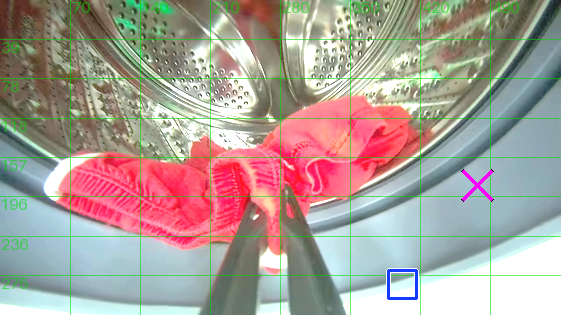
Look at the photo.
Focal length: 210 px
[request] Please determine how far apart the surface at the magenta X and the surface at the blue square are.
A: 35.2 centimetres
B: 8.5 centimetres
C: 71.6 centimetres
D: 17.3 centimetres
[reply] B
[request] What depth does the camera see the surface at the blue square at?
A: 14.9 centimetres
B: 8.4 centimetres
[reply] A
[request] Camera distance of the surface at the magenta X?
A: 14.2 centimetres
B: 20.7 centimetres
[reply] A
